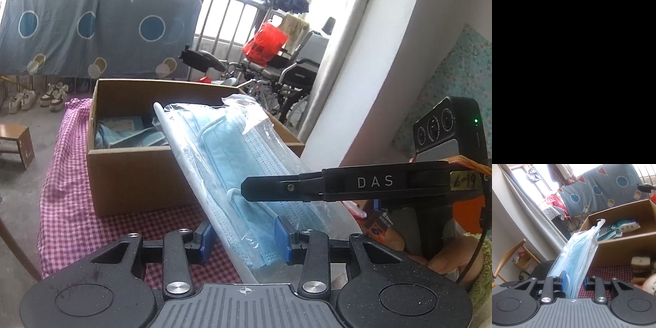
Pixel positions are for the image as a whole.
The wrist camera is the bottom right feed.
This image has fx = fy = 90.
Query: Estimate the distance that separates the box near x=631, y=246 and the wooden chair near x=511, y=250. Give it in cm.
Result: 84.9 cm.
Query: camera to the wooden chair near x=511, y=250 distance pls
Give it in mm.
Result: 698 mm.
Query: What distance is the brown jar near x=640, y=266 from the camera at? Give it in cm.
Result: 19.6 cm.
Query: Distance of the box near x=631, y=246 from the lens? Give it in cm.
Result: 22.2 cm.
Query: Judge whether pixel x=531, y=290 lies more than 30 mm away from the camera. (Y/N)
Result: Y.
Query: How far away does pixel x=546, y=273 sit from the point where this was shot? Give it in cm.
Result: 62.3 cm.
